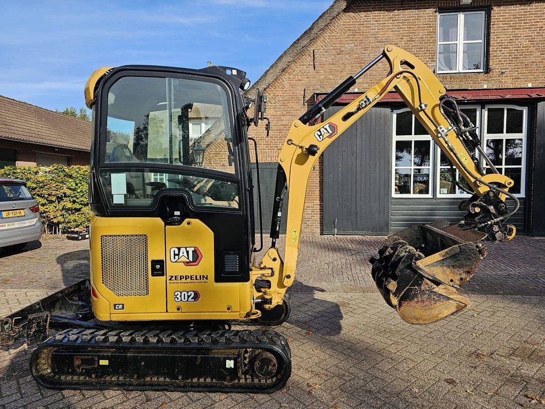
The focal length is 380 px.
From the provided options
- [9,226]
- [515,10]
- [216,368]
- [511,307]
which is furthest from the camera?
[515,10]

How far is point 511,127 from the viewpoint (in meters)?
11.2

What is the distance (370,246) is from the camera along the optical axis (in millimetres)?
10031

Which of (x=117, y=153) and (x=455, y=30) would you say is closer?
(x=117, y=153)

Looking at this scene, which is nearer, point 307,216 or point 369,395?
point 369,395

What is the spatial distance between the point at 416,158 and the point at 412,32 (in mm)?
3660

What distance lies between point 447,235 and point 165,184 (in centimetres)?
282

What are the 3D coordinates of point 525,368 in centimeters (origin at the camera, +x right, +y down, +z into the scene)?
(246, 160, 373)

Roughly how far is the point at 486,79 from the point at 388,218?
4.83 metres

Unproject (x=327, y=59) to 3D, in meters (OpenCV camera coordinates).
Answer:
(1.65, -4.36, 11.48)

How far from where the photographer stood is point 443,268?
3.50m

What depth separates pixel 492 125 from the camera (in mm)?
11242

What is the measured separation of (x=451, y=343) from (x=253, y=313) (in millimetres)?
2307

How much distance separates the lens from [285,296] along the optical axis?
15.4ft

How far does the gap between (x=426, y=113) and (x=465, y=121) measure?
47cm

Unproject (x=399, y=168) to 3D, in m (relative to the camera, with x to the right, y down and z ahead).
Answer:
(3.83, -1.08, 11.54)

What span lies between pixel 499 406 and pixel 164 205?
3231 millimetres

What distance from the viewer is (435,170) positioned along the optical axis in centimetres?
1139

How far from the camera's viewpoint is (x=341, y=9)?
11.2 metres

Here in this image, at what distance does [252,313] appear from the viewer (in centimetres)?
372

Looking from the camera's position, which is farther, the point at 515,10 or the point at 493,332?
the point at 515,10

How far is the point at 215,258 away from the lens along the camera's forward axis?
331 centimetres

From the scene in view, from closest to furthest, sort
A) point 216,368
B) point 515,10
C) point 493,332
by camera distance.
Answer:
point 216,368
point 493,332
point 515,10
